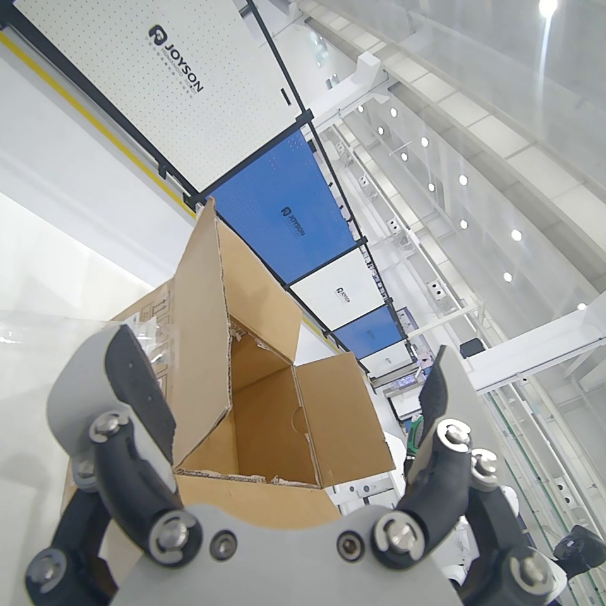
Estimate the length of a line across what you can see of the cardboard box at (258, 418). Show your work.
Physical span ~ 38.2 cm
Endpoints: (145, 297), (323, 488)
Span in pixels = sqrt((323 - 145)**2 + (488 - 297)**2) = 261 px
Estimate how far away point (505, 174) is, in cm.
539.0
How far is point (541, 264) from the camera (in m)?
5.369
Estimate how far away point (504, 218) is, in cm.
575.3
